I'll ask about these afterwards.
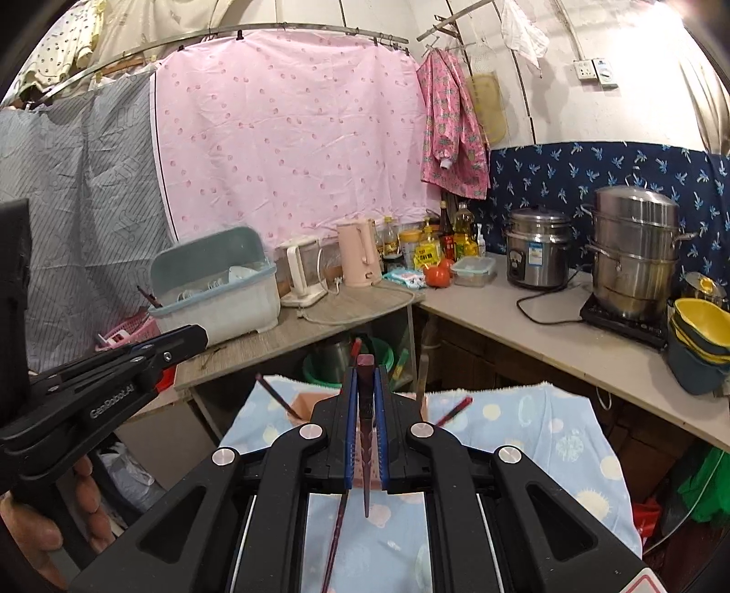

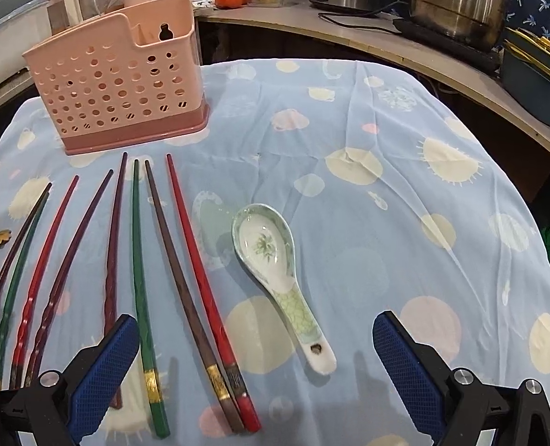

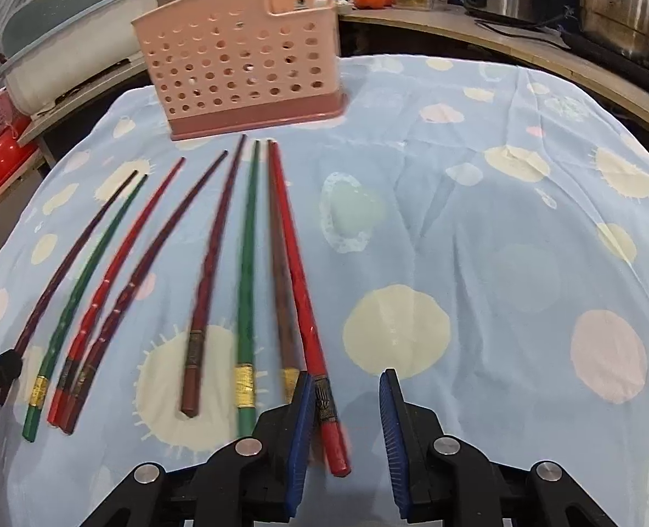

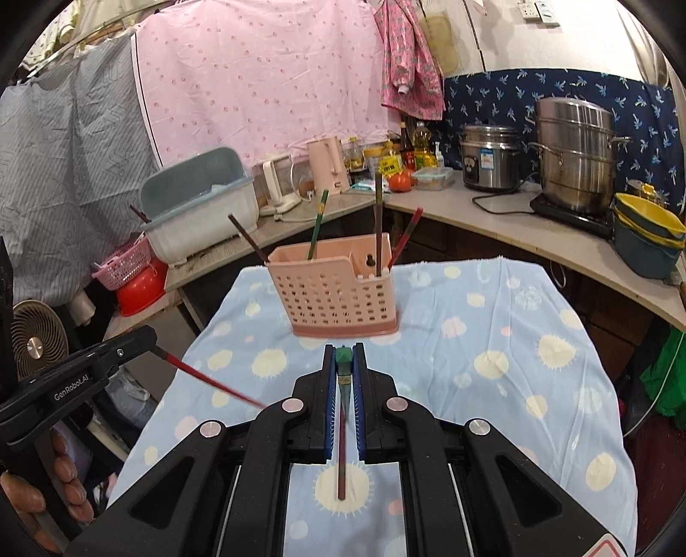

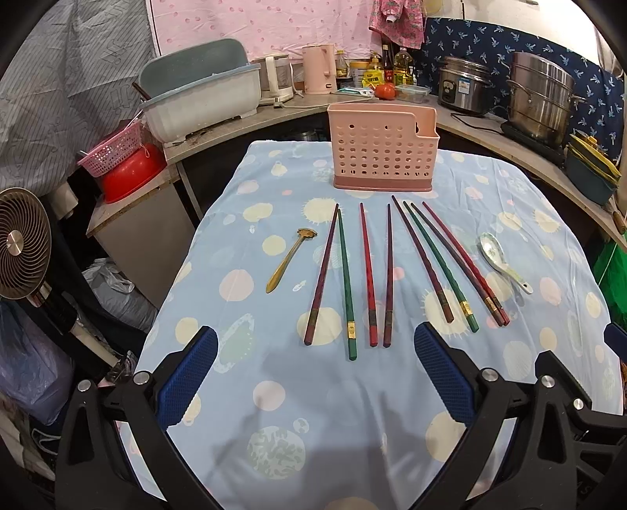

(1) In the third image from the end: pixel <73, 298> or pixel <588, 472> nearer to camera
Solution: Pixel <588, 472>
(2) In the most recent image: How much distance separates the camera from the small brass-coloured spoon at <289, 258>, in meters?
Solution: 0.32 m
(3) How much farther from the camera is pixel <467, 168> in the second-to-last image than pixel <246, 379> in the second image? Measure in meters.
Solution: 0.72 m
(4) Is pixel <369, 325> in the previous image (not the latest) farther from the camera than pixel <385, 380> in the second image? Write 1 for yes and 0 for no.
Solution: 1
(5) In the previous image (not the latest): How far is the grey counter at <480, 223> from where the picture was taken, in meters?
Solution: 0.65 m
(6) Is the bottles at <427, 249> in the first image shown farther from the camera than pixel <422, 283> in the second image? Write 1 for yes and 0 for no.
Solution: 1
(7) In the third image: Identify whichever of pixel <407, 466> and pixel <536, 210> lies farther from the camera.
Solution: Pixel <536, 210>
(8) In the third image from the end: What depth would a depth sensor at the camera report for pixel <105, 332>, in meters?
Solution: 0.16 m
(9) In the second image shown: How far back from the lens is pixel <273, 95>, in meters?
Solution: 0.33 m
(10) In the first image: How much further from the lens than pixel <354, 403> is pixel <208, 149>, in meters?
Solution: 0.67 m
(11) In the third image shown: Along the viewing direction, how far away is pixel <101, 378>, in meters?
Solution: 0.14 m
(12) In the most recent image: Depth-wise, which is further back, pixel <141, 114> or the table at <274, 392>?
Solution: Pixel <141, 114>
